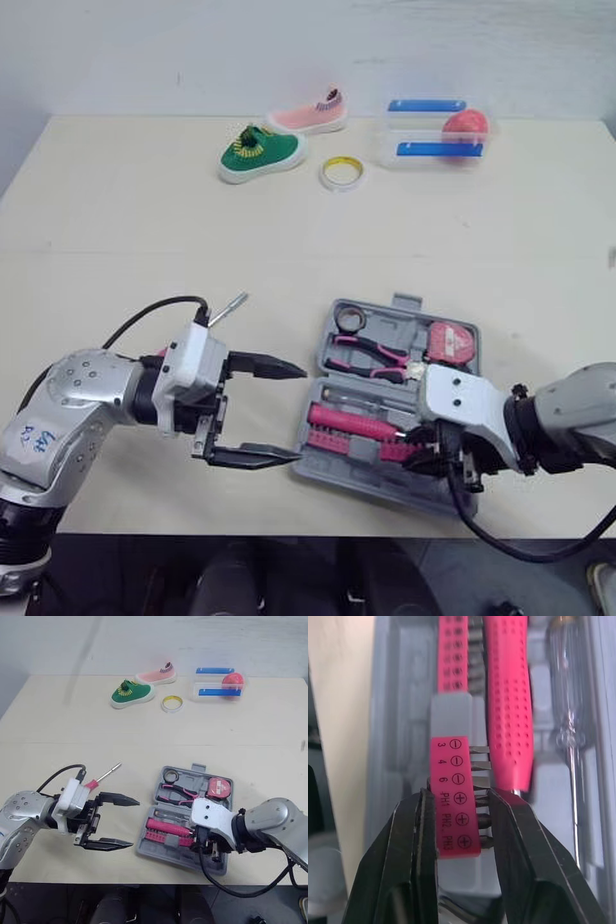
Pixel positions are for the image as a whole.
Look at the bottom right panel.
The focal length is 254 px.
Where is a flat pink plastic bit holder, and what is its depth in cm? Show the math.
Pixel: (451, 763)
Edges: (446, 737), (460, 857)
Span in pixels = sqrt((460 - 446)^2 + (857 - 737)^2) = 121 px
Actual span: about 4.7 cm
Distance = focal length * actual span / span in pixels = 254 * 4.7 / 121 = 9.9 cm
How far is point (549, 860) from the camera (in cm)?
6.0
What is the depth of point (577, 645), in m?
0.13
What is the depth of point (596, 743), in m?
0.12
